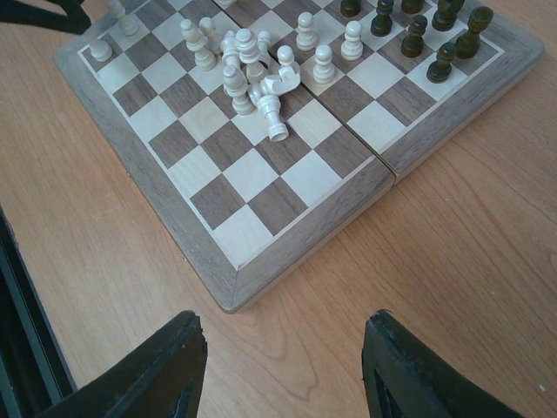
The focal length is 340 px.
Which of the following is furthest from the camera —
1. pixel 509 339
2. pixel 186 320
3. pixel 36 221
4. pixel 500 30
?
pixel 36 221

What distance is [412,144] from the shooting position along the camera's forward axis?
0.753ft

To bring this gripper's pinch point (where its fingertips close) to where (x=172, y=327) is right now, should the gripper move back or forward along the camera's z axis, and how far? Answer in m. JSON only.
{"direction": "back", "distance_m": 0.020}

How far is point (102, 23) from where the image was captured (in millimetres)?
308

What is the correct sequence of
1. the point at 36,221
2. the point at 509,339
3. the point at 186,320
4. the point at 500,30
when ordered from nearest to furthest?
the point at 186,320
the point at 509,339
the point at 500,30
the point at 36,221

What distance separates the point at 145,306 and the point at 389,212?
0.625ft

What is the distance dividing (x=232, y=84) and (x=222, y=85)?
47 mm

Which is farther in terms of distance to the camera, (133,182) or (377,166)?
(133,182)

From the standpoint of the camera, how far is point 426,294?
0.224 meters

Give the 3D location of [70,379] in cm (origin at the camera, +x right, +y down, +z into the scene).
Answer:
(-15.2, 12.4, 24.6)

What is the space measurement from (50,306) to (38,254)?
0.148 ft

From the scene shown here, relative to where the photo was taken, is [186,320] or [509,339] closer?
[186,320]

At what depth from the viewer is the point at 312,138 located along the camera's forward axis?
242mm

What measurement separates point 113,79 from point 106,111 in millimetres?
31

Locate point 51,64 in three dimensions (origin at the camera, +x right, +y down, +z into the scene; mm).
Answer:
(-227, -144, 337)

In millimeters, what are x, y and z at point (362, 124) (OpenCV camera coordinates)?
(59, -58, 239)

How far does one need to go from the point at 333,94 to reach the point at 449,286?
15.5 cm

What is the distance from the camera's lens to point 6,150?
314mm

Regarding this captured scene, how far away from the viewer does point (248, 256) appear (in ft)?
0.737

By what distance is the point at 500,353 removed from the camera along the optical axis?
0.208 metres

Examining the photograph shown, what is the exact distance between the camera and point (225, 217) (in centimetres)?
23.5

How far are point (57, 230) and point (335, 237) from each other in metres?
0.227

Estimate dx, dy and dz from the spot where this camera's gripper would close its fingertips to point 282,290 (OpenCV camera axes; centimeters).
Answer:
(0.1, 2.4, 14.4)

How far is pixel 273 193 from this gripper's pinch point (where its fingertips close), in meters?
0.146

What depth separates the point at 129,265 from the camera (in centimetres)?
26.2

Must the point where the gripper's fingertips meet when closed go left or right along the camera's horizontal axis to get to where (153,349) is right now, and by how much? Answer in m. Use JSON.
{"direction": "left", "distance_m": 0.025}

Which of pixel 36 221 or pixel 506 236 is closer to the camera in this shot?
pixel 506 236
